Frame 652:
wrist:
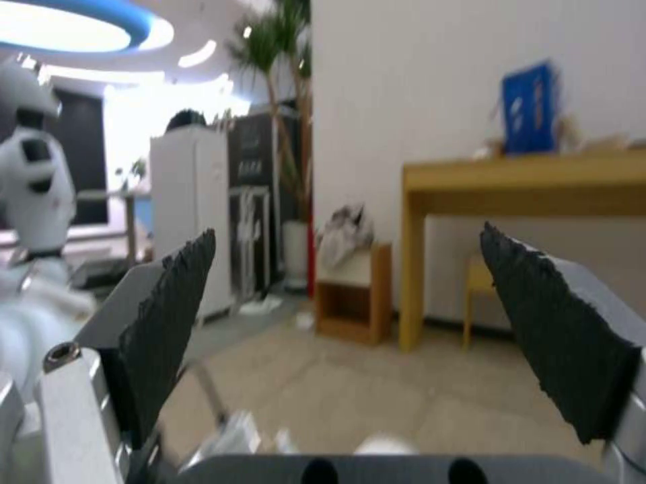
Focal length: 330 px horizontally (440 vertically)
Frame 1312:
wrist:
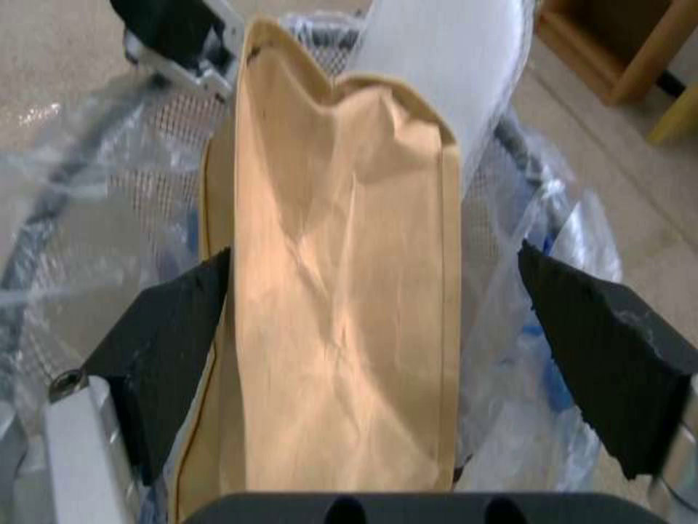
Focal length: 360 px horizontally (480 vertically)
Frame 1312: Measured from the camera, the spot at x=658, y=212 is 1.01m away.
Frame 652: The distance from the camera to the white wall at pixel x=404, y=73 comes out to 2.12m.
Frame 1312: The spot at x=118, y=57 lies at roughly 0.74m from the camera.
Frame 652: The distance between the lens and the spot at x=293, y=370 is 1.62m.
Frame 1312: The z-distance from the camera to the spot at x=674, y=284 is 0.86m.
